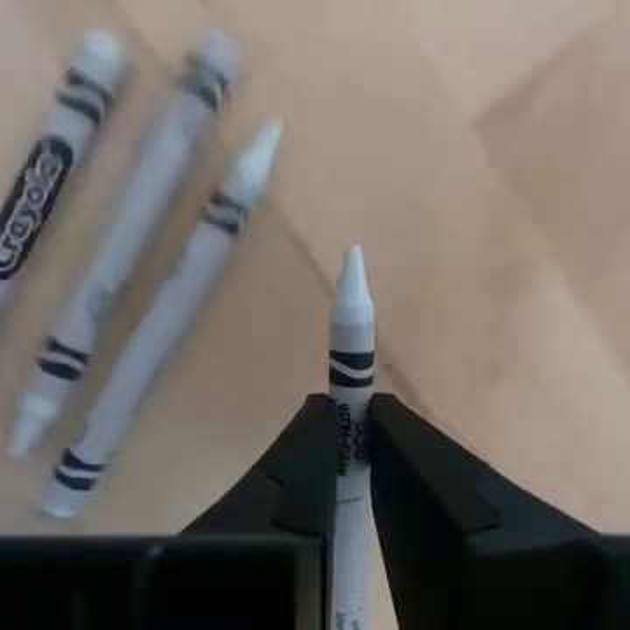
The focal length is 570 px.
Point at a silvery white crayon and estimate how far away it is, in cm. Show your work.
Pixel: (181, 294)
Edge pixels: (55, 515), (279, 125)
Apparent size = √((279 - 55)² + (515 - 125)²) = 450 px
True size ≈ 9.7 cm
Depth = focal length · true size / apparent size = 570 · 9.7 / 450 = 12.3 cm
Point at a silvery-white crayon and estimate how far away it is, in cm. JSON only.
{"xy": [84, 97], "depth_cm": 11.2}
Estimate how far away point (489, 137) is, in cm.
12.8
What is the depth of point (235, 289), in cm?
12.3
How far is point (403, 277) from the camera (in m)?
0.130
